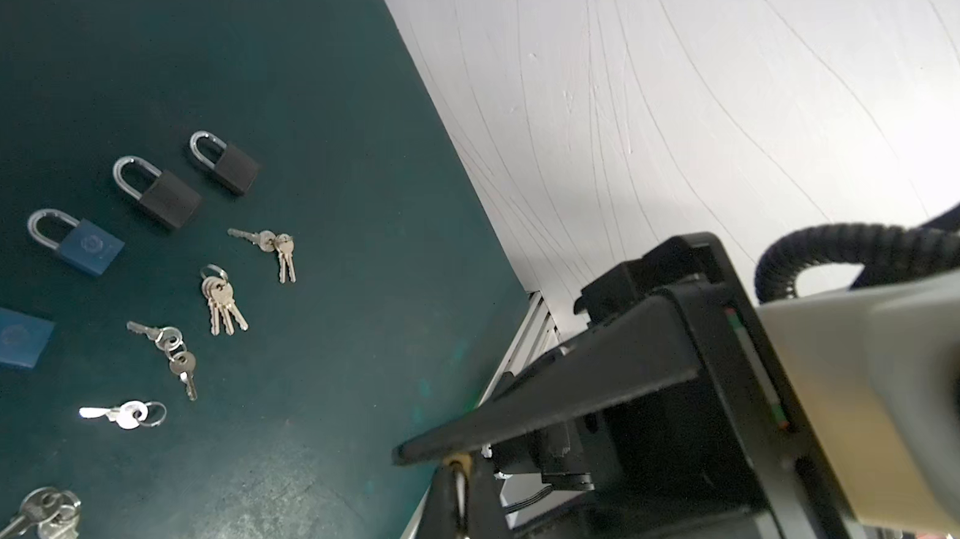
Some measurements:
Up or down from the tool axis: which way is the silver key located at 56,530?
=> down
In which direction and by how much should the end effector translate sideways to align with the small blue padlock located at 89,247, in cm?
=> left by 21.3 centimetres
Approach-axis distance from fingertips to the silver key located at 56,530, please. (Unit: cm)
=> 6.8 centimetres
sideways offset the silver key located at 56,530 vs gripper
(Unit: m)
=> left by 0.198 metres
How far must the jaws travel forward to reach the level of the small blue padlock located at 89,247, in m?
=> 0.160 metres
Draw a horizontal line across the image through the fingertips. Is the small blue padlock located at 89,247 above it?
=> yes
